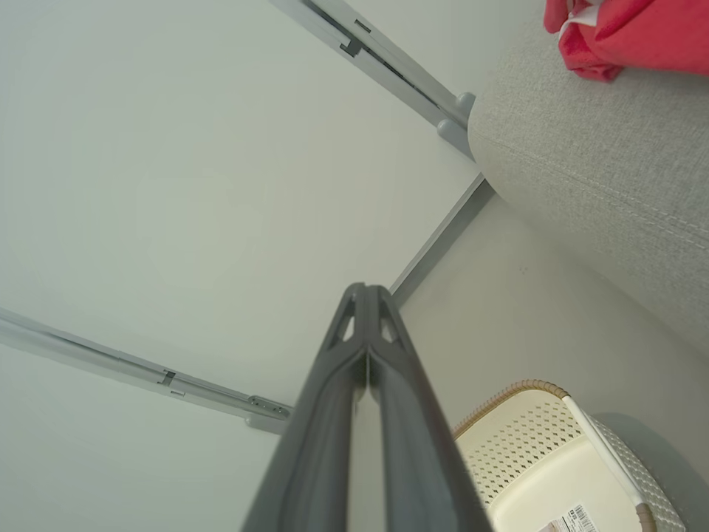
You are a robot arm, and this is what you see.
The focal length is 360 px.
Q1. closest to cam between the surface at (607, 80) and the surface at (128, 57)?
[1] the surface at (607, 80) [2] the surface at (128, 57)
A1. 1

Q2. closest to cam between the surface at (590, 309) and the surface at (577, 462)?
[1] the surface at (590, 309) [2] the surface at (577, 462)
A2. 2

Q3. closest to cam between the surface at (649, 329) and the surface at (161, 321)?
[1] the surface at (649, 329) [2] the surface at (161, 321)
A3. 1

